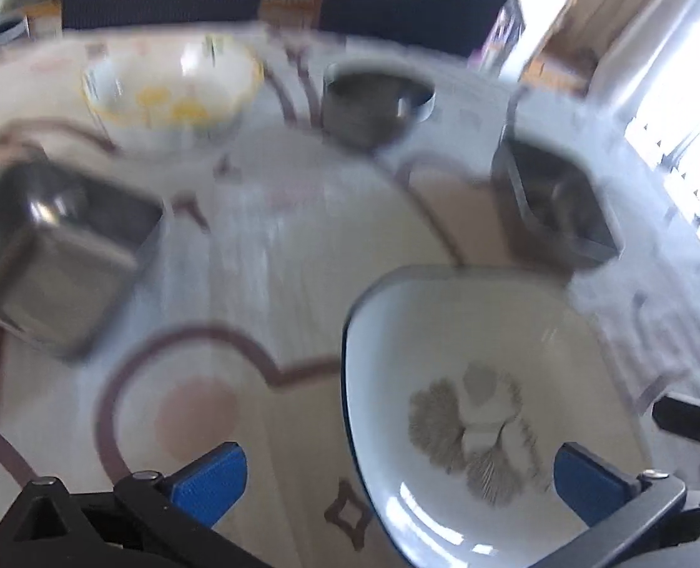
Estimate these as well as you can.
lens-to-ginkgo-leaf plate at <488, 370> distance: 283 mm
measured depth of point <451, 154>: 419 mm
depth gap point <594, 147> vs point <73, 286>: 299 mm
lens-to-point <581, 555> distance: 58 mm
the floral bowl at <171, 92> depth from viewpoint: 369 mm
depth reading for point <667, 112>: 2254 mm
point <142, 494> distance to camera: 83 mm
